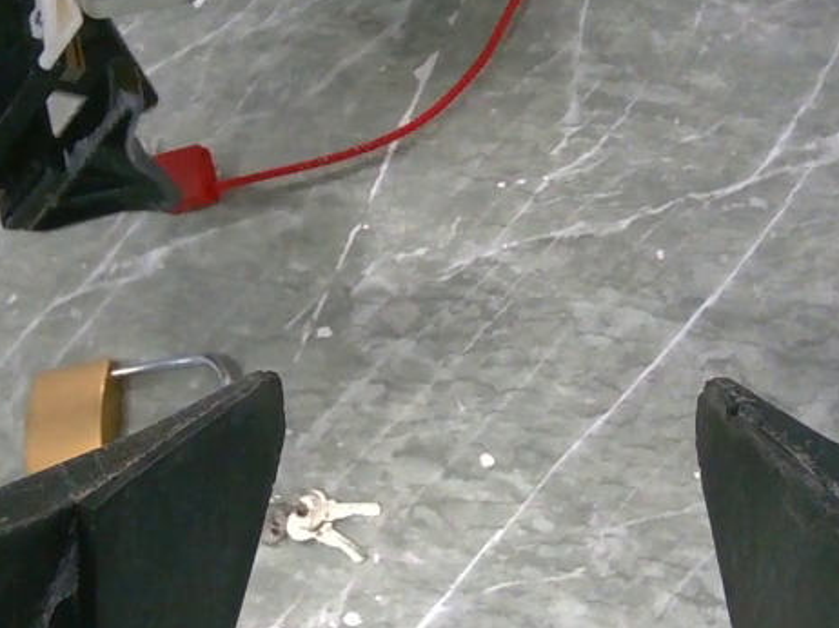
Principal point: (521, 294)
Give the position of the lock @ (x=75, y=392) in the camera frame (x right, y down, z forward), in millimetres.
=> (-236, 53, 415)
